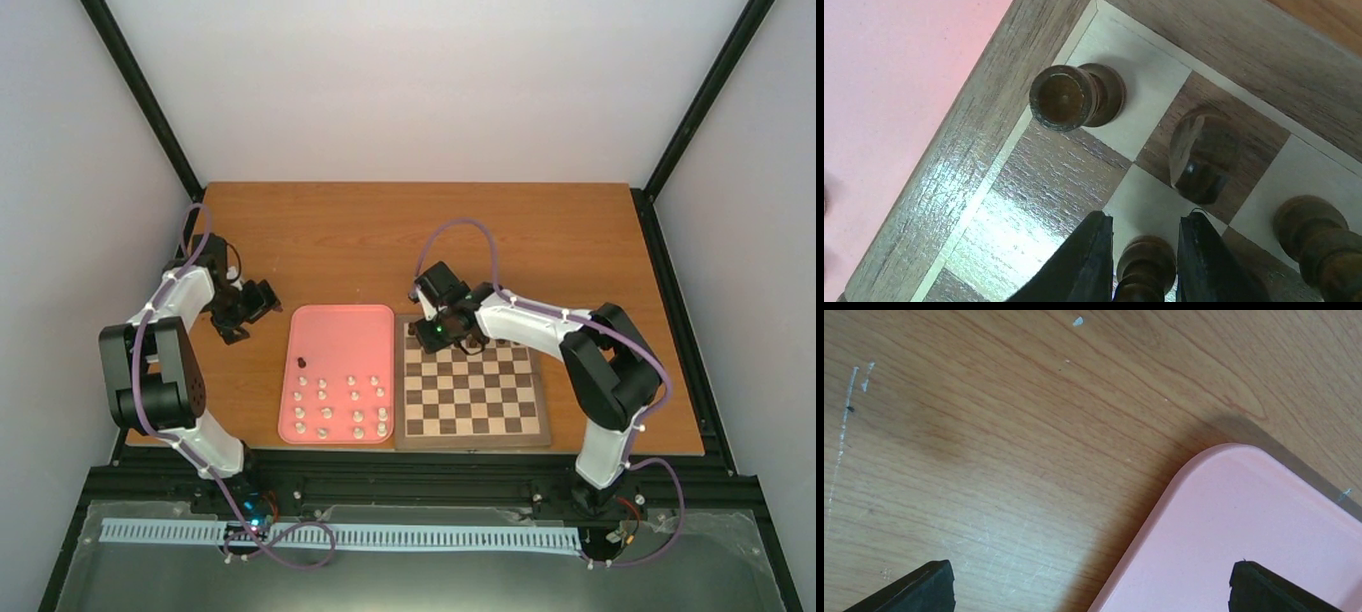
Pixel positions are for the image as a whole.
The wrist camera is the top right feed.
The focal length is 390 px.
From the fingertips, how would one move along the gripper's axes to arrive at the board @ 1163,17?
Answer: right 0.3 centimeters, up 4.5 centimeters and forward 3.2 centimeters
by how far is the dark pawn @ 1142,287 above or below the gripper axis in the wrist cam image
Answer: down 0.3 centimeters
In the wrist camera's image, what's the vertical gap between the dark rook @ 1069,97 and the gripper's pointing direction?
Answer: up 3.8 centimeters
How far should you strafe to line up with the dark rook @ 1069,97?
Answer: left 1.6 centimeters
